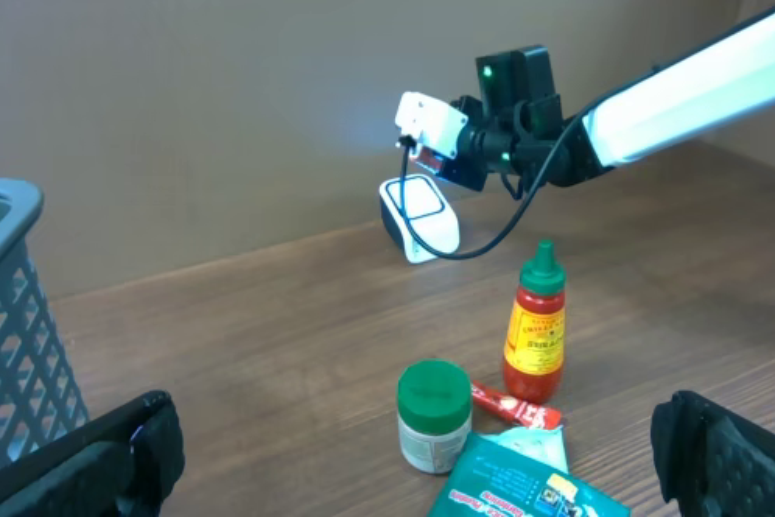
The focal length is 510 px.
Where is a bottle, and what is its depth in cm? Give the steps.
Position in the image: (536, 335)
Endpoints: (511, 320), (564, 324)
Size in the image = √((564 - 511)² + (324 - 320)²) = 53 px
Actual size ≈ 4.9 cm
Distance = focal length · actual size / size in the image = 510 · 4.9 / 53 = 47.2 cm
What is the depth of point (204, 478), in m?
0.458
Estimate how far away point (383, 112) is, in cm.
77.2
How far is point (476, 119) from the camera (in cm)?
56.6
